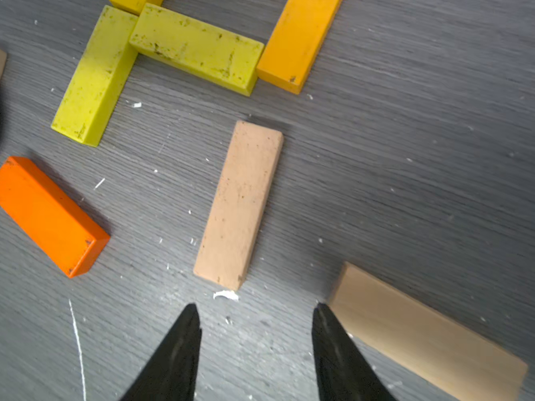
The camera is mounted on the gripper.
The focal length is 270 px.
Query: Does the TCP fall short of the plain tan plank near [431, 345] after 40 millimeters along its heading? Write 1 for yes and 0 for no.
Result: 0
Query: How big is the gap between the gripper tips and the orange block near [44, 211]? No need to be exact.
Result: 165 millimeters
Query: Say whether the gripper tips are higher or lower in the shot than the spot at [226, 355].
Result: higher
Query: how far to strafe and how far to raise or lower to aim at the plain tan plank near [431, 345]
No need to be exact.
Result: 81 millimeters to the right; 44 millimeters down
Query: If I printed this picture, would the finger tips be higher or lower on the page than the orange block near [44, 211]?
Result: lower
